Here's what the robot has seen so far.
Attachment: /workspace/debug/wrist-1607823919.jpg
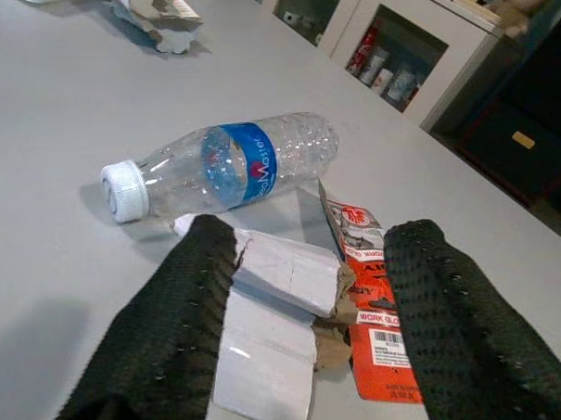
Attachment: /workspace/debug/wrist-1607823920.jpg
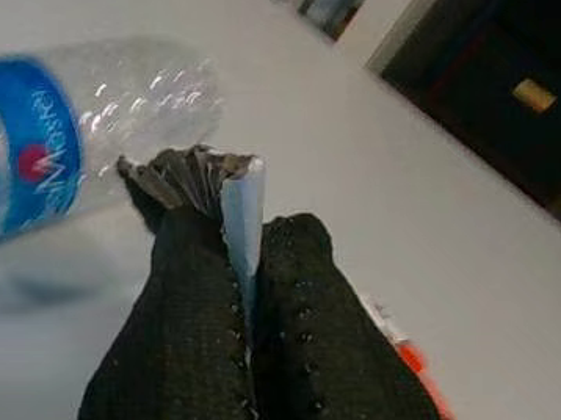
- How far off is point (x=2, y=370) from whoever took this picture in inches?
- 6.0 inches
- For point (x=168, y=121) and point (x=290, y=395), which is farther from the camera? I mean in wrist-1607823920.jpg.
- point (x=168, y=121)
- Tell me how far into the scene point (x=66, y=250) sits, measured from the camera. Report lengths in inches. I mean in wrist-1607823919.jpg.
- 6.9 inches
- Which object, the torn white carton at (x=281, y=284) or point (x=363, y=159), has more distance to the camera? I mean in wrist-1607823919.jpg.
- point (x=363, y=159)
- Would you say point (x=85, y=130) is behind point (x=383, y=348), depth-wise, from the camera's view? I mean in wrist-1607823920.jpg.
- yes
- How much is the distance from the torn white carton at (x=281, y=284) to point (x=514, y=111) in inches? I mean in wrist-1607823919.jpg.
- 36.7 inches
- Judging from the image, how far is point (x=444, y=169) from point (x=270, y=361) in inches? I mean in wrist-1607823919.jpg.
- 16.1 inches
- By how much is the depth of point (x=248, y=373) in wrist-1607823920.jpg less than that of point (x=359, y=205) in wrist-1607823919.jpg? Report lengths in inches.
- 10.1 inches
